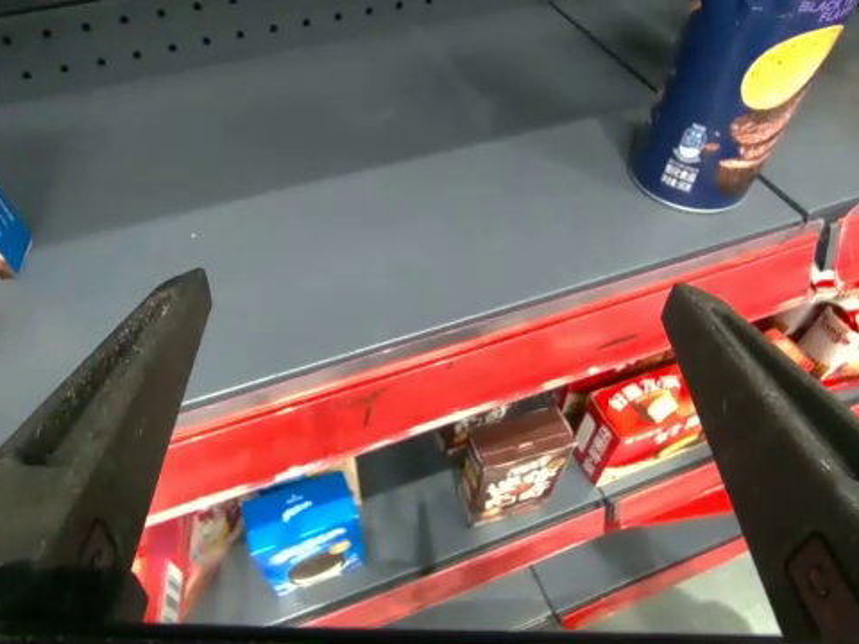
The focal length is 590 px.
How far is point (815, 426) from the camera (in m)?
0.089
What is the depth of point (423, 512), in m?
0.643
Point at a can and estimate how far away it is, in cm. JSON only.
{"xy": [757, 43], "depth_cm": 26.9}
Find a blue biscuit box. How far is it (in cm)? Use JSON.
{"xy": [301, 517], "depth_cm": 51.3}
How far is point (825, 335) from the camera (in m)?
0.650
